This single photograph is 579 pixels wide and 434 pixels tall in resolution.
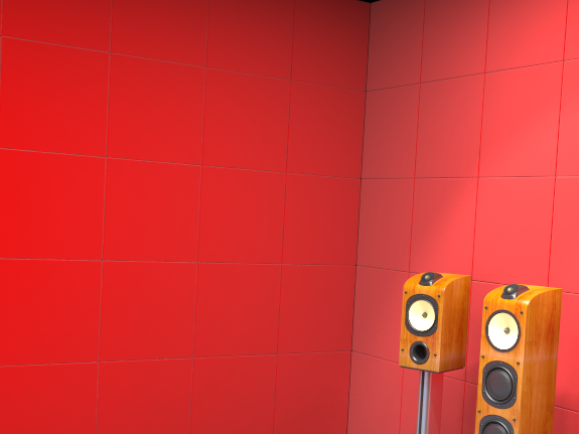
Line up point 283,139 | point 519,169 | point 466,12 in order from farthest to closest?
point 283,139 → point 466,12 → point 519,169

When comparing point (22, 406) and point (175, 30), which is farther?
point (175, 30)

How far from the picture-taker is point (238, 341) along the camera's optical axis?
4.79m

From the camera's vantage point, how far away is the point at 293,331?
16.3 feet

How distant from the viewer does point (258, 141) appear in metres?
4.82

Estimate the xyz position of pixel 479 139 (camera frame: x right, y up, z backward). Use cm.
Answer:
(92, 37, -430)

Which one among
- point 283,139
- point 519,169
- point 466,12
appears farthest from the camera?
point 283,139

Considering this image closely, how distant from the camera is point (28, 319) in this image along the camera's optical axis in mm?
4240

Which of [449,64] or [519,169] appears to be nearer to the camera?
[519,169]

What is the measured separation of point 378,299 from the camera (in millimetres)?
4958

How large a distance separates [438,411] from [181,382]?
1448 millimetres

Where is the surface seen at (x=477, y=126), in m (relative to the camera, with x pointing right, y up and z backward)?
(0.91, 0.44, -4.32)

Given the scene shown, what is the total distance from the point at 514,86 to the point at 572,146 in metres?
0.48

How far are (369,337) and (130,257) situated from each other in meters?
1.43

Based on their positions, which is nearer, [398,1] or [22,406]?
[22,406]

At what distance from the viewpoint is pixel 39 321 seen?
4267mm

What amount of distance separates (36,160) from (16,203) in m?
0.22

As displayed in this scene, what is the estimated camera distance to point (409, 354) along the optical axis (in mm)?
3787

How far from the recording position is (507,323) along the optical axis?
3.34 m

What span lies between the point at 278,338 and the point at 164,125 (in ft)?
4.29

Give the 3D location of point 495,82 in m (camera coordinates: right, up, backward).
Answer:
(0.98, 0.64, -4.23)

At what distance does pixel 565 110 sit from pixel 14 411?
2859 mm

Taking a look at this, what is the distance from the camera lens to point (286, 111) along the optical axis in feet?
16.1
